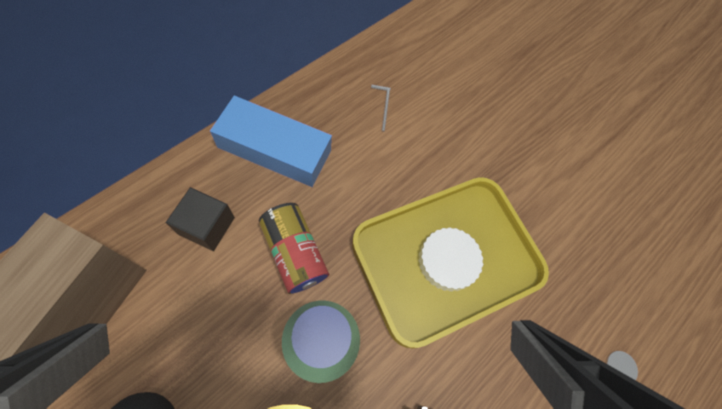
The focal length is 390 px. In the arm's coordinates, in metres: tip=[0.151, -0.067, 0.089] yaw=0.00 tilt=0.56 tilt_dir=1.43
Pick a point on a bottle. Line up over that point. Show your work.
Bottle: pixel (320, 341)
Spot straight below the gripper: (314, 350)
Gap right in the image: about 0.003 m
Gap up in the image: about 0.005 m
Image right, in the arm's axes = (cos(yaw), sin(yaw)) = (cos(0.00), sin(0.00)) = (1.000, 0.000)
Image up, in the arm's axes = (-sin(yaw), cos(yaw)) = (0.000, 1.000)
Move = gap right * image right + gap up * image up = 0.003 * (1.000, 0.000) + 0.005 * (0.000, 1.000) = (0.003, 0.005) m
Goal = tip + move = (0.151, -0.067) + (0.003, 0.005) = (0.154, -0.062) m
Length of the move = sqrt(0.003^2 + 0.005^2) = 0.006 m
Lined up before moving (within 0.02 m)? 0.006 < 0.02, so yes
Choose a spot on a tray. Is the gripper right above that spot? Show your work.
Tray: pixel (405, 282)
Spot straight below the gripper: (314, 350)
Gap right in the image: about 0.069 m
Gap up in the image: about 0.054 m
Image right, in the arm's axes = (cos(yaw), sin(yaw)) = (cos(0.00), sin(0.00)) = (1.000, 0.000)
Image up, in the arm's axes = (-sin(yaw), cos(yaw)) = (0.000, 1.000)
Move = gap right * image right + gap up * image up = 0.069 * (1.000, 0.000) + 0.054 * (0.000, 1.000) = (0.069, 0.054) m
Goal = tip + move = (0.151, -0.067) + (0.069, 0.054) = (0.220, -0.013) m
Length of the move = sqrt(0.069^2 + 0.054^2) = 0.088 m
Lined up (within 0.02 m)? 0.088 >= 0.02, so no
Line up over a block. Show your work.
Block: pixel (59, 285)
Spot straight below the gripper: (314, 350)
Gap right in the image: about -0.147 m
Gap up in the image: about 0.037 m
Image right, in the arm's axes = (cos(yaw), sin(yaw)) = (cos(0.00), sin(0.00)) = (1.000, 0.000)
Image up, in the arm's axes = (-sin(yaw), cos(yaw)) = (0.000, 1.000)
Move = gap right * image right + gap up * image up = -0.147 * (1.000, 0.000) + 0.037 * (0.000, 1.000) = (-0.147, 0.037) m
Goal = tip + move = (0.151, -0.067) + (-0.147, 0.037) = (0.004, -0.030) m
Length of the move = sqrt((-0.147)^2 + 0.037^2) = 0.152 m
Lined up before moving (within 0.02 m)? 0.152 >= 0.02, so no
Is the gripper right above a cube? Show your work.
Cube: pixel (201, 219)
Spot straight below the gripper: (314, 350)
Gap right in the image: about -0.085 m
Gap up in the image: about 0.092 m
Image right, in the arm's axes = (cos(yaw), sin(yaw)) = (cos(0.00), sin(0.00)) = (1.000, 0.000)
Image up, in the arm's axes = (-sin(yaw), cos(yaw)) = (0.000, 1.000)
Move = gap right * image right + gap up * image up = -0.085 * (1.000, 0.000) + 0.092 * (0.000, 1.000) = (-0.085, 0.092) m
Goal = tip + move = (0.151, -0.067) + (-0.085, 0.092) = (0.066, 0.025) m
Length of the move = sqrt((-0.085)^2 + 0.092^2) = 0.125 m
Lined up (within 0.02 m)? 0.125 >= 0.02, so no
